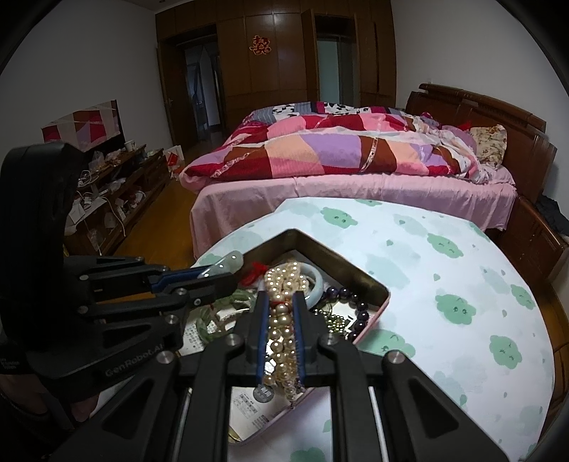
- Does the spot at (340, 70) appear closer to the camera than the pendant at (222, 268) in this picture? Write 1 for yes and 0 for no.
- 0
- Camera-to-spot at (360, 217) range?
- Roughly 13.6 in.
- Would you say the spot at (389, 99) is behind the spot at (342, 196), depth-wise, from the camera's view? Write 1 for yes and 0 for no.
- 1
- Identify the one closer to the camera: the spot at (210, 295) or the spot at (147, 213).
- The spot at (210, 295).
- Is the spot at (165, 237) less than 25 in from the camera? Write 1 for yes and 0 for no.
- 0
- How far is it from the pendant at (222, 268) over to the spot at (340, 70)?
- Roughly 160.9 in.
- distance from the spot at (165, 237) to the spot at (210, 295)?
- Roughly 57.2 in.
